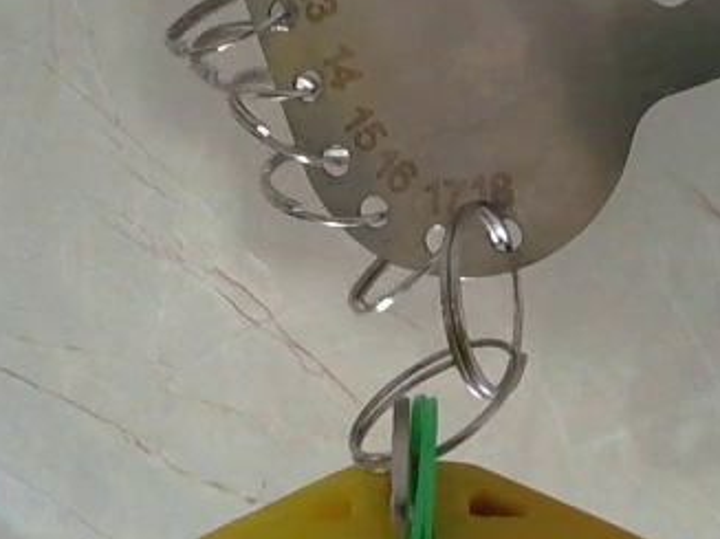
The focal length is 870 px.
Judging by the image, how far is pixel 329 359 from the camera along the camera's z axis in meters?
0.145

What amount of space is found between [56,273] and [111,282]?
1.2cm

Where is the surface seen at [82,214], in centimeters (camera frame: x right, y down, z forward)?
(-4.9, -1.0, 15.6)

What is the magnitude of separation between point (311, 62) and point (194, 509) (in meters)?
0.088

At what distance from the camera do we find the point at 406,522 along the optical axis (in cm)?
7.9

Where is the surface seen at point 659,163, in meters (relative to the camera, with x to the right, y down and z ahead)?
(0.041, -0.014, 0.115)

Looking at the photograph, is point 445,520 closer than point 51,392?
Yes

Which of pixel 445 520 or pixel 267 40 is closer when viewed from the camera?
pixel 445 520

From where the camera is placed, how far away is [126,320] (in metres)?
0.159

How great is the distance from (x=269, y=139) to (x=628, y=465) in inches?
2.86

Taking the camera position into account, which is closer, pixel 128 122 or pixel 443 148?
pixel 443 148

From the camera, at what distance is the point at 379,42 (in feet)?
0.396

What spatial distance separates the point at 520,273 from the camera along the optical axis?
0.418 ft

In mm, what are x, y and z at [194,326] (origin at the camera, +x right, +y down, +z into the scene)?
(-29, 10, 154)

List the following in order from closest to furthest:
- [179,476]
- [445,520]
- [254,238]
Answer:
1. [445,520]
2. [254,238]
3. [179,476]

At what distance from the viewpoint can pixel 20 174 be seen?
158mm

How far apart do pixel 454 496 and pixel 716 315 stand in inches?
2.17

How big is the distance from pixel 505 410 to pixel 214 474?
0.057m

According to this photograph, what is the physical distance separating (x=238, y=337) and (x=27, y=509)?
6.8 cm

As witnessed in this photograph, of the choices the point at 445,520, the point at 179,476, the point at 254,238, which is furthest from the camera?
the point at 179,476

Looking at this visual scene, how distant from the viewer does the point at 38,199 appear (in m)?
0.158

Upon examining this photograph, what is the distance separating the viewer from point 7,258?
0.542ft

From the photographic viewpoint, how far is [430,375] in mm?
138
